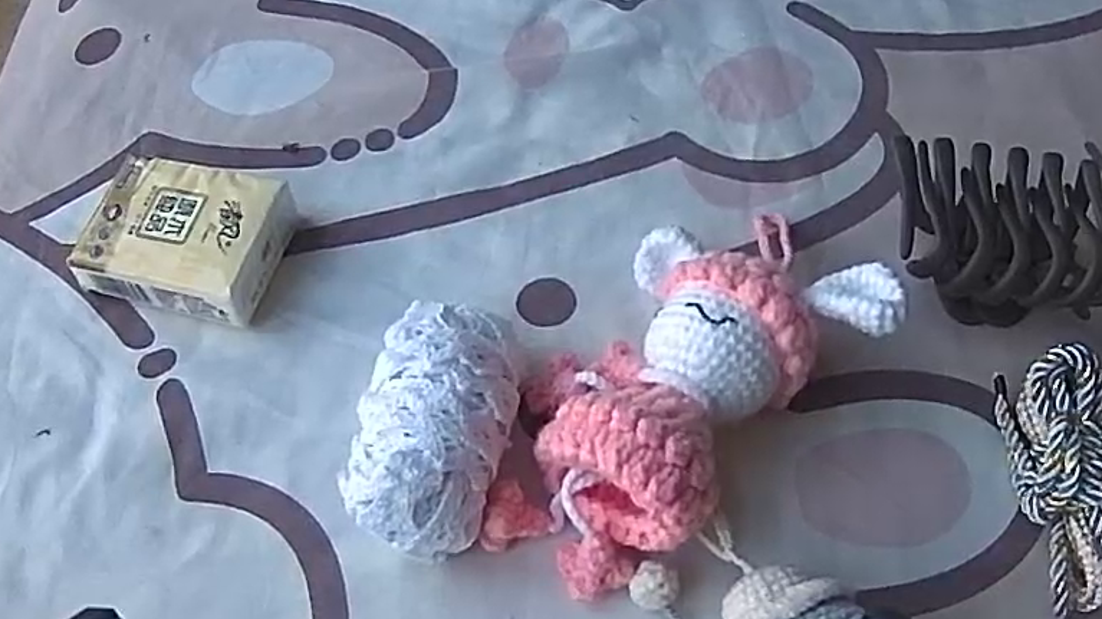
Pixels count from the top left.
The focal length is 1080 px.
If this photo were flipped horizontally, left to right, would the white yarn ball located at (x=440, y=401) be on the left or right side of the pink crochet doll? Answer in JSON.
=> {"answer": "right"}
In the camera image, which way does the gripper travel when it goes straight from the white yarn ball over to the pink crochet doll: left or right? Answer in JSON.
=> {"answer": "right"}
